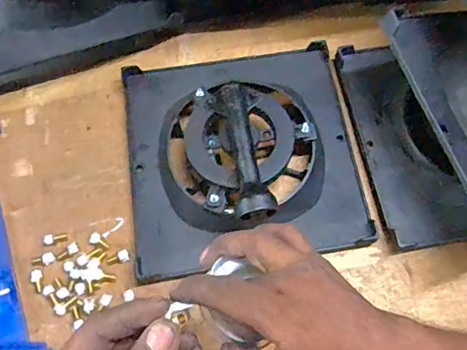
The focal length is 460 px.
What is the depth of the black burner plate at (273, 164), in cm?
59.1
